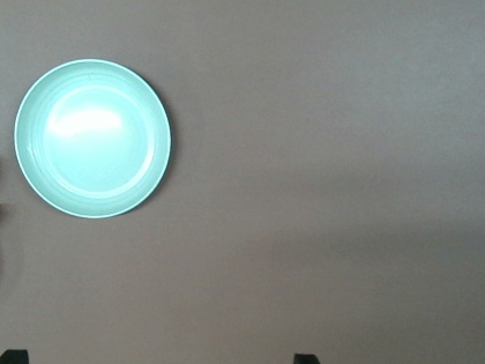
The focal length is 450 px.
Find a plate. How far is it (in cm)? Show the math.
Pixel: (91, 130)
Edge pixels: (92, 59), (92, 217)
Size in the image = 217 - 59 = 158 px
True size ≈ 19.8 cm
Depth = focal length × true size / size in the image = 450 × 19.8 / 158 = 56.4 cm
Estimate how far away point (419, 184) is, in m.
0.590
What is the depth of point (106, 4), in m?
0.557
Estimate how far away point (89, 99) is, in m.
0.572
